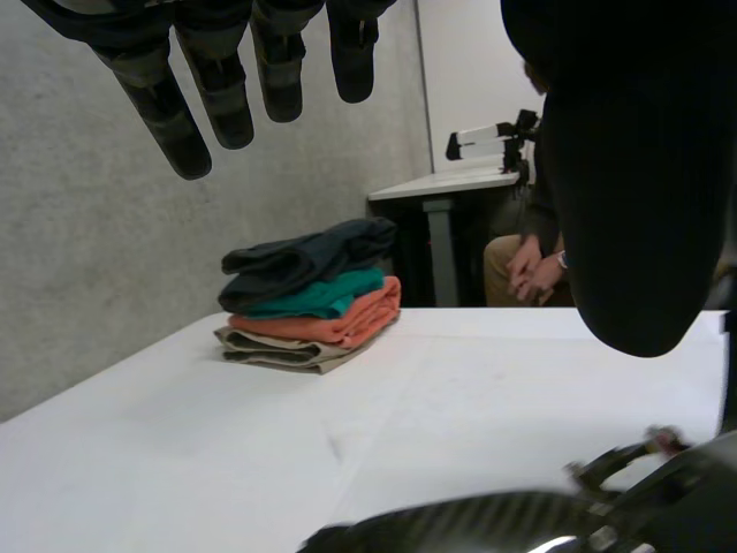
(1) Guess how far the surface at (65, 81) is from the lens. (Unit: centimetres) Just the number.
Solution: 72.0
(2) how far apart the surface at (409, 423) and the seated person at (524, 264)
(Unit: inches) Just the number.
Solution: 37.5
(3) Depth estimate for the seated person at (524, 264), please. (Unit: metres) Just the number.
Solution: 1.317
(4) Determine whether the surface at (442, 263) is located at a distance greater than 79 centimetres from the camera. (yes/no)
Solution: yes
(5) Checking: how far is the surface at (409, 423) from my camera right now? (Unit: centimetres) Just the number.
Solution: 47.9
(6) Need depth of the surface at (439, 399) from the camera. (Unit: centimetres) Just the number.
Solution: 51.6
